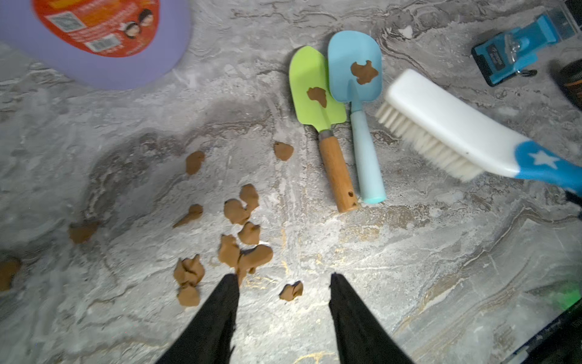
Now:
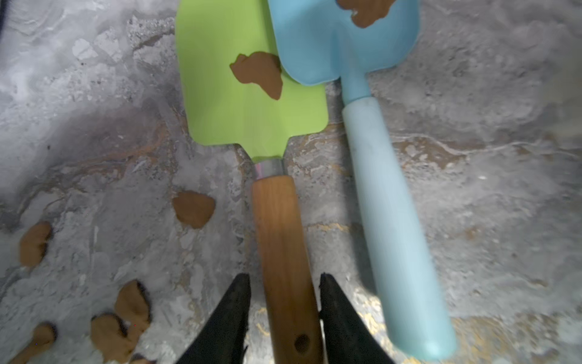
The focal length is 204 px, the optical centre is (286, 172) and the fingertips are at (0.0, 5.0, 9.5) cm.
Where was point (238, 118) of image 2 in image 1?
[310, 113]
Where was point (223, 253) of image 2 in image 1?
[295, 173]
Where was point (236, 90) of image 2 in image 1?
[308, 102]
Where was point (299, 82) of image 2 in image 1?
[336, 100]
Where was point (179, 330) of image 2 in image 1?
[272, 210]
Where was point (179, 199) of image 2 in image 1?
[277, 146]
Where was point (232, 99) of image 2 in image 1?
[308, 104]
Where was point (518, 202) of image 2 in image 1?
[415, 160]
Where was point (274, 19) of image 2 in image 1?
[327, 74]
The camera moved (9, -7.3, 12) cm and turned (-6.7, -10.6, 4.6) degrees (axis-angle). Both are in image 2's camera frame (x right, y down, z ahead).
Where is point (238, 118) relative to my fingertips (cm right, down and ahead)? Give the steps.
Match in image 1: (310, 113)
Lens distortion: small
With the camera's turn undone = (310, 113) rotated by (6.7, 10.6, -4.6) degrees = (345, 80)
Disparity in x = 345 − 238 = 107 px
Pixels from centre = 345 − 286 = 59 px
Depth = (focal length × move right − pixels from centre × move ahead) / disparity = (204 × 9 − 59 × 12) / 107 = (1836 − 708) / 107 = 1128 / 107 = 10.5 cm
Right of the camera ≈ -2.5 cm
Down from the camera ≈ -2.6 cm
Offset = (right, down, depth) − fingertips = (-2.5, -2.6, 10.5) − (0.0, 5.0, 9.5) = (-2.5, -7.6, 1.0) cm
Is that point where the fingertips would close? no
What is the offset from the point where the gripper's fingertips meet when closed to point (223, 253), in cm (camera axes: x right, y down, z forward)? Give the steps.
Match in image 1: (295, 173)
Lens distortion: small
With the camera's turn undone = (295, 173) rotated by (6.7, 10.6, -4.6) degrees = (333, 146)
Disparity in x = 333 − 223 = 110 px
Pixels from centre = 333 − 286 = 47 px
Depth = (focal length × move right − pixels from centre × move ahead) / disparity = (204 × 9 − 47 × 12) / 110 = (1836 − 564) / 110 = 1272 / 110 = 11.6 cm
Right of the camera ≈ -3.6 cm
Down from the camera ≈ 4.3 cm
Offset = (right, down, depth) − fingertips = (-3.6, 4.3, 11.6) − (0.0, 5.0, 9.5) = (-3.6, -0.7, 2.1) cm
Is that point where the fingertips would close? no
